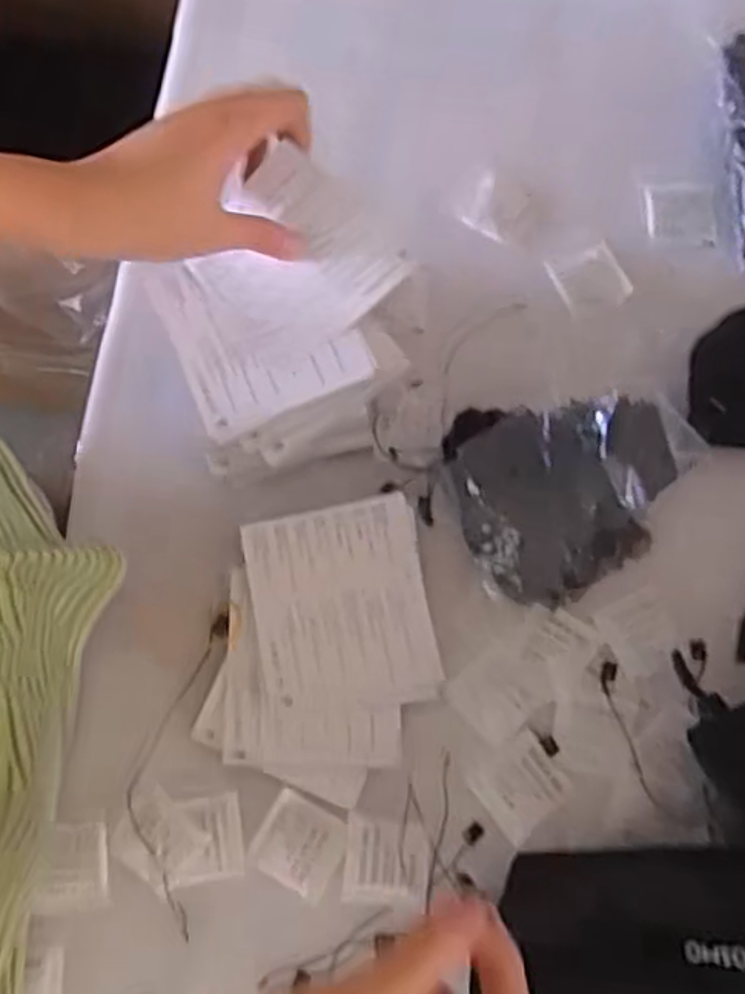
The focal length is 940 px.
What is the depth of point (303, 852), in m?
0.463
